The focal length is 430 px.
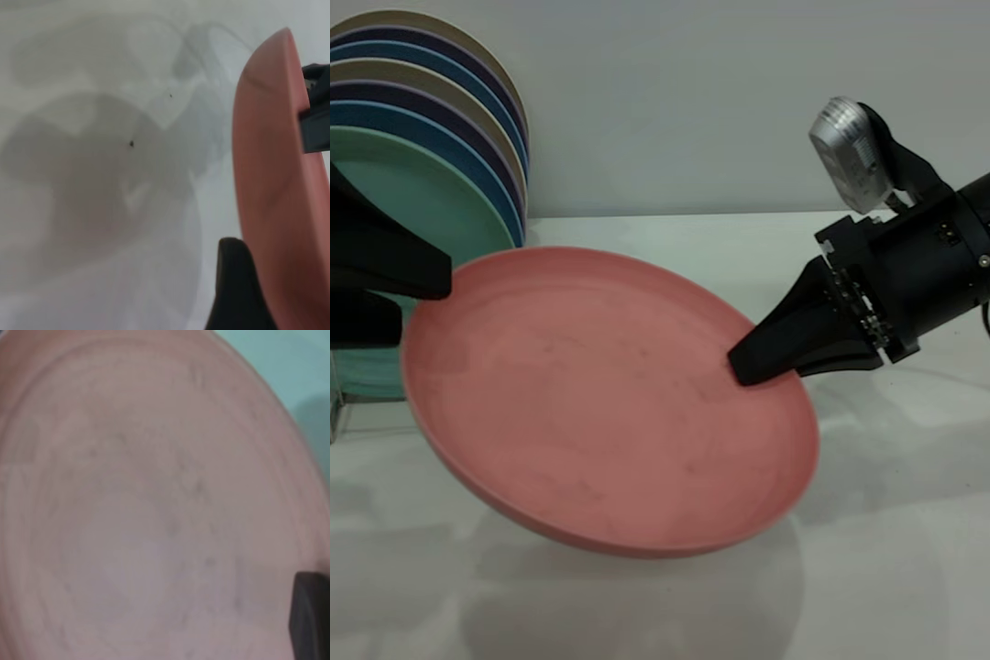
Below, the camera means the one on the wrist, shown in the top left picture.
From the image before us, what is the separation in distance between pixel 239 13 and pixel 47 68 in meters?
0.269

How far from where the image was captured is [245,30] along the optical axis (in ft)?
1.593

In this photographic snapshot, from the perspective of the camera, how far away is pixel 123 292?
310mm

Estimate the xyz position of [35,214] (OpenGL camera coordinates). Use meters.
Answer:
(-0.080, -0.031, -0.269)

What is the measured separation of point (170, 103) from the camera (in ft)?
1.240

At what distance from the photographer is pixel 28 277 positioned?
26.0 cm

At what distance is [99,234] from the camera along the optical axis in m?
0.302

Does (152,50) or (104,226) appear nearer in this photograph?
(104,226)

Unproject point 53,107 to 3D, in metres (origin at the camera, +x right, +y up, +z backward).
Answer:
(-0.075, 0.039, -0.290)

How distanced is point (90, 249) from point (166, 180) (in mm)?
95

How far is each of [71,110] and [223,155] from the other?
177 mm

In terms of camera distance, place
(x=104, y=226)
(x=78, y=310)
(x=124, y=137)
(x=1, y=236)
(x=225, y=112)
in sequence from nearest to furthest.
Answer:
(x=1, y=236), (x=78, y=310), (x=104, y=226), (x=124, y=137), (x=225, y=112)

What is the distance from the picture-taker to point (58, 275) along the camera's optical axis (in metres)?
0.274

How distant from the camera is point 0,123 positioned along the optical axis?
261 mm

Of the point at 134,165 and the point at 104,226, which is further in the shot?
the point at 134,165

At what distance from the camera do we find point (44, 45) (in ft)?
0.959

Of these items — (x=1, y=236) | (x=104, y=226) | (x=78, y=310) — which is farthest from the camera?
(x=104, y=226)

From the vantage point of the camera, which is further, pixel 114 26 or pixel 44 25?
pixel 114 26

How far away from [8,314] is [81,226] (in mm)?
71

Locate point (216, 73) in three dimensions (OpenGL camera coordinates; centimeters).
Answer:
(5.1, 9.1, -43.5)

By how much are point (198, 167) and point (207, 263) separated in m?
0.085

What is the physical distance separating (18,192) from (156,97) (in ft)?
0.494

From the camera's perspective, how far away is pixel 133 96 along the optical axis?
0.346m
